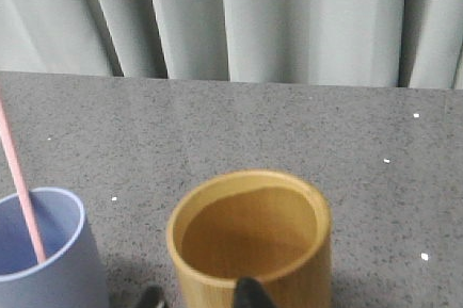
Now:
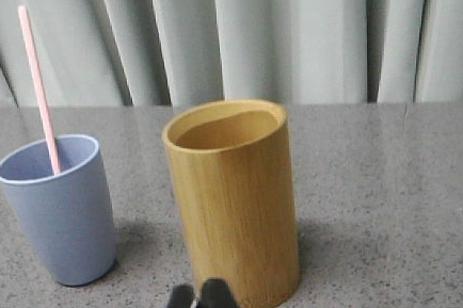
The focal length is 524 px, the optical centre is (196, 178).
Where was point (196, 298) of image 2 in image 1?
on the gripper
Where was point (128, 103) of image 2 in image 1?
[117, 73]
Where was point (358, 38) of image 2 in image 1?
[394, 14]
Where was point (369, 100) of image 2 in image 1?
[400, 82]
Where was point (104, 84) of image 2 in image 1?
[89, 50]
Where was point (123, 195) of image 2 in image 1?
[116, 217]
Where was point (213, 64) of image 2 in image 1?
[217, 30]
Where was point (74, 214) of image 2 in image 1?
[58, 302]
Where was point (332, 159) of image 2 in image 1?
[360, 175]
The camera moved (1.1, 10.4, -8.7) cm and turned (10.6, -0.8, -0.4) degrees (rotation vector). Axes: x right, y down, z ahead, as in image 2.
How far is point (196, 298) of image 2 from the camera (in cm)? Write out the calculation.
Same point in image 1: it moves with the camera, so can't triangulate
Estimated depth ≈ 10.4 cm
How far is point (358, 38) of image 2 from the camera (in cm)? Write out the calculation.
Same point in image 1: (394, 14)
Lens distortion: small
With the camera's turn undone = (394, 14) rotated by (-10.6, 0.8, 0.4) degrees = (395, 116)
Parallax in y = 116 - 38 = 78 px
Pixels from centre = 116 - 178 = -62 px
Depth = (focal length · move down - pixels from centre · move ahead) / parallax = (524 · 10.4 - (-62) · (-8.7)) / 78 = (5449.6 - 539.4) / 78 = 4910.2 / 78 = 63.0 cm
